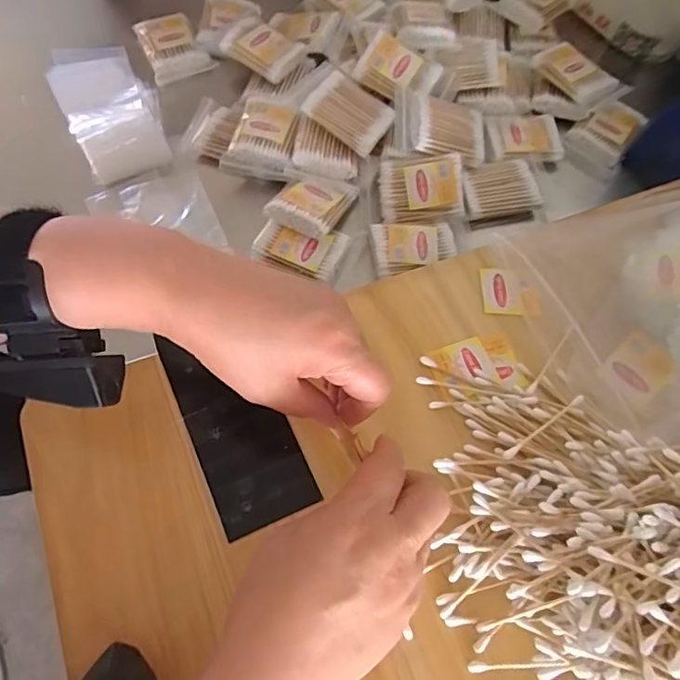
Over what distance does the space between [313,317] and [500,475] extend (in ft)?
0.54

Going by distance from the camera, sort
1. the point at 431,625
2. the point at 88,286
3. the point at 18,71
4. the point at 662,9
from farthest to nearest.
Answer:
the point at 18,71 → the point at 662,9 → the point at 431,625 → the point at 88,286

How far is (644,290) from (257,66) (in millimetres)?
402

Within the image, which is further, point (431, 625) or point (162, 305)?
point (431, 625)

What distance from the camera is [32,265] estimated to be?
0.25 m

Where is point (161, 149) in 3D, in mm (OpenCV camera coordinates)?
(-164, -175, 484)

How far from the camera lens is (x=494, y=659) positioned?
0.966 ft

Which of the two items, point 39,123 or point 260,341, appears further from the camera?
point 39,123

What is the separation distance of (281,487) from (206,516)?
0.05 metres

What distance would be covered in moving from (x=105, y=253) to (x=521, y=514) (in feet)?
0.88

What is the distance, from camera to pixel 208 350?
26.0cm

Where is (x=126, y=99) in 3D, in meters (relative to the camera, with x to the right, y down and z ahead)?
(-0.196, -0.221, 0.487)

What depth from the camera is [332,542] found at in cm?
23.8

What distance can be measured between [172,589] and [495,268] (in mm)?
311

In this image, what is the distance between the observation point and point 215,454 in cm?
33.5

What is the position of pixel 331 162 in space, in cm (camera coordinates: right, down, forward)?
(-0.8, -15.7, 46.6)

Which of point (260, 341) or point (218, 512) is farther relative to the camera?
point (218, 512)

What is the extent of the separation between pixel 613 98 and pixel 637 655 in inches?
19.75

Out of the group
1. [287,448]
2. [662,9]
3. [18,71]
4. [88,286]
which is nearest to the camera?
[88,286]

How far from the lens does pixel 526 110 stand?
541mm

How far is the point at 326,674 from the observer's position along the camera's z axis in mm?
227

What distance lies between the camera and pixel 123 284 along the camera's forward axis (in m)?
0.25

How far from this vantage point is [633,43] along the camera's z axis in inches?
23.07
